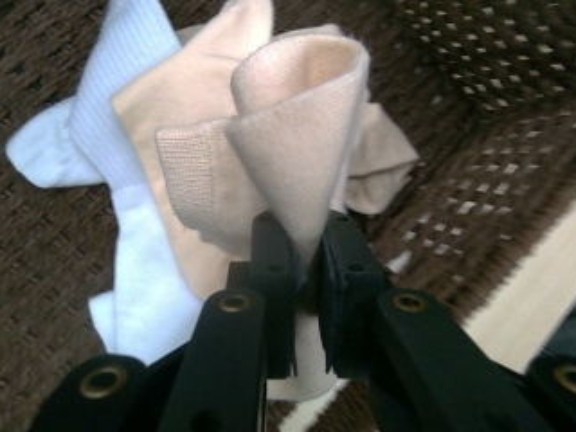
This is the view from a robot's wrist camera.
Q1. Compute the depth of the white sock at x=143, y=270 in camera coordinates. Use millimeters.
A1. Somewhere near 197mm.

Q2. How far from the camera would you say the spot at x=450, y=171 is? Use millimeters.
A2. It's 234mm away.

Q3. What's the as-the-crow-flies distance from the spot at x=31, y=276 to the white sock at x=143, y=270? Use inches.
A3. Best guess: 2.4in.

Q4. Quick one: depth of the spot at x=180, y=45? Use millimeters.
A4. About 183mm from the camera.

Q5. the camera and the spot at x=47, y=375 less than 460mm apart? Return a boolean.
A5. true

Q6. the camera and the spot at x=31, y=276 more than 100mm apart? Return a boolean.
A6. true

